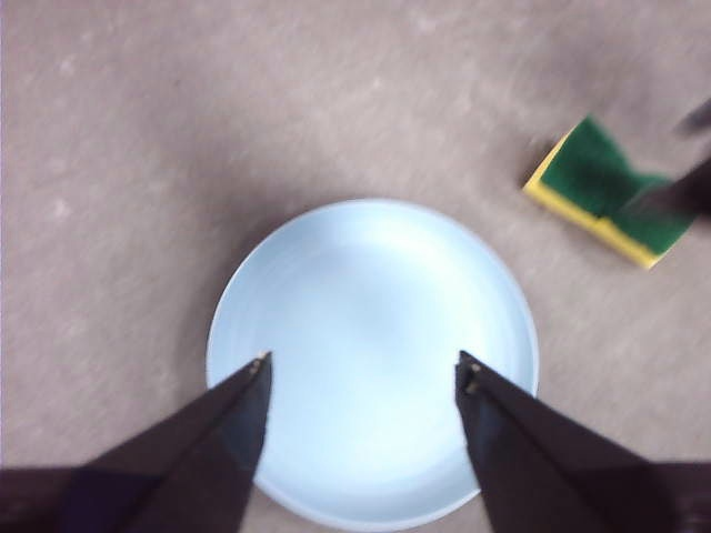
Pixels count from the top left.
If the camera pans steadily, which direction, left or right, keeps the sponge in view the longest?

Right

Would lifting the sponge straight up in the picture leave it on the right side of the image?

Yes

